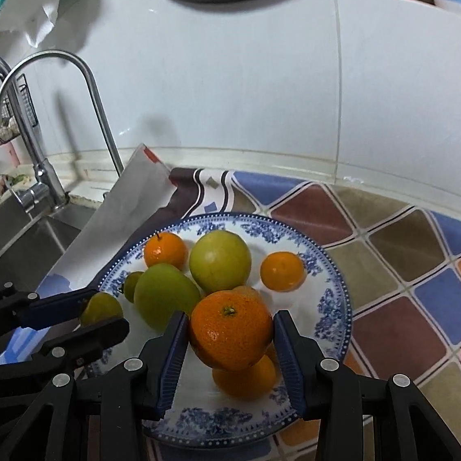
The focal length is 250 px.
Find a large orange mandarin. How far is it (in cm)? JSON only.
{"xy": [230, 332], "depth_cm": 10.4}
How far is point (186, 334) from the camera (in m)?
0.11
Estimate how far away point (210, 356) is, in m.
0.11
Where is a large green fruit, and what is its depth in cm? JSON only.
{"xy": [221, 258], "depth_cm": 18.3}
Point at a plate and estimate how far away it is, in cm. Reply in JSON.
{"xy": [203, 417], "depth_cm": 12.9}
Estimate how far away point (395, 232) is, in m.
0.21
